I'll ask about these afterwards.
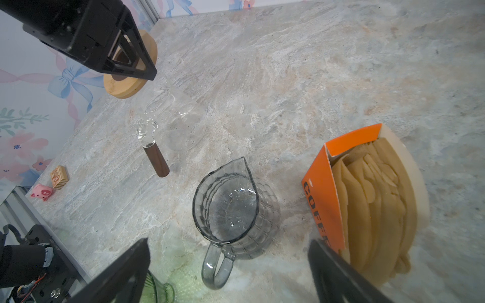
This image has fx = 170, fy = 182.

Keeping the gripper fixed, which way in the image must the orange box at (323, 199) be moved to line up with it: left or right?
Left.
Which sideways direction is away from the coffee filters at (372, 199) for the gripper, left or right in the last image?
Left.
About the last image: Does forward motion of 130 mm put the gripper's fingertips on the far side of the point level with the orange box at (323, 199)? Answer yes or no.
Yes.
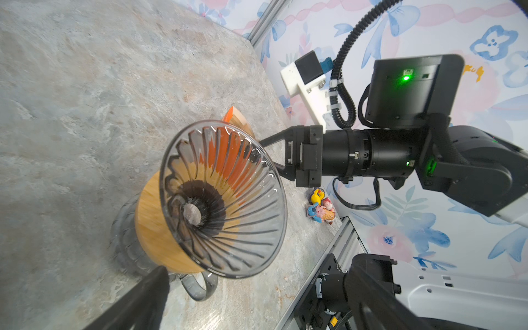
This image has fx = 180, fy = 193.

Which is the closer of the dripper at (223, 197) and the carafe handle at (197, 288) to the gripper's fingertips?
The dripper.
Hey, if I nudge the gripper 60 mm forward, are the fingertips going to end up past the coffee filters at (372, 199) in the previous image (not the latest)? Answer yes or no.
Yes.
